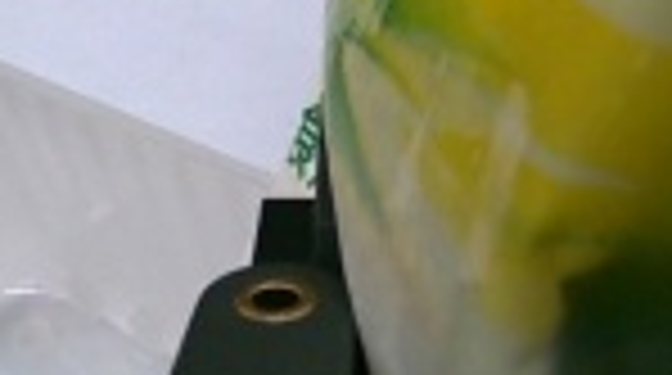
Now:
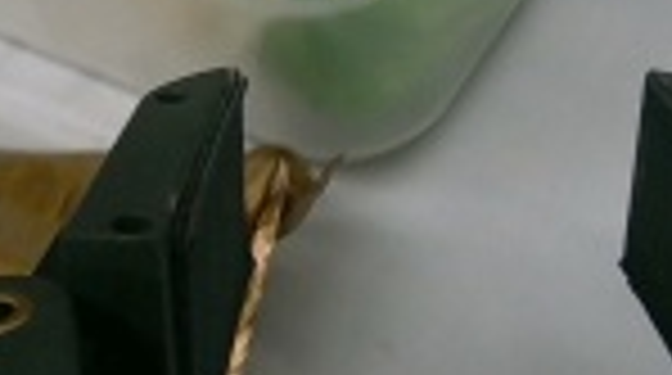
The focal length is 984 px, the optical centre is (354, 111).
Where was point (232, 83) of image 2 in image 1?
out of view
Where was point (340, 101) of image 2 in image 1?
out of view
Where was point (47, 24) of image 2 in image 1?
out of view
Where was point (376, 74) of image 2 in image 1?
out of view
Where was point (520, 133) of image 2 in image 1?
out of view
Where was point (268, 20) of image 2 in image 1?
out of view
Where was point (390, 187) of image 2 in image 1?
out of view
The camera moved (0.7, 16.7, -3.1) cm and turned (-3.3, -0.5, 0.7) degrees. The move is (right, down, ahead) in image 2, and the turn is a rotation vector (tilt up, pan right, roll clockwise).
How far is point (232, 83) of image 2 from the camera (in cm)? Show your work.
In image 1: out of view, so can't triangulate
Estimated depth ≈ 11.0 cm
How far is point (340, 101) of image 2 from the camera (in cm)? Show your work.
In image 1: out of view, so can't triangulate
Estimated depth ≈ 16.9 cm
